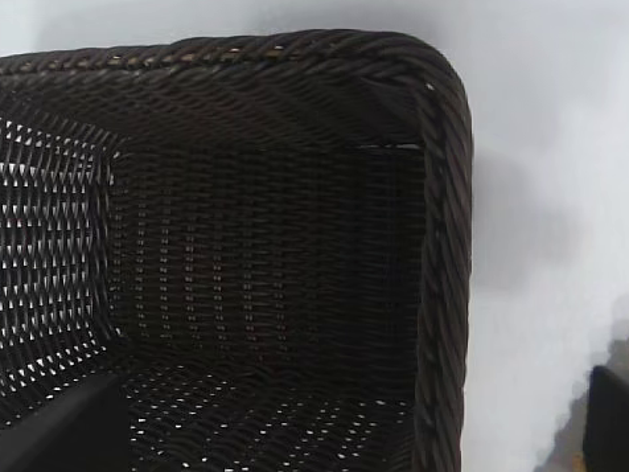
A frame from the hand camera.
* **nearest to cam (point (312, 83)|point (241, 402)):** point (312, 83)
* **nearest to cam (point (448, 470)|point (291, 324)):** point (448, 470)
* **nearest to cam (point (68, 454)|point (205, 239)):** point (68, 454)
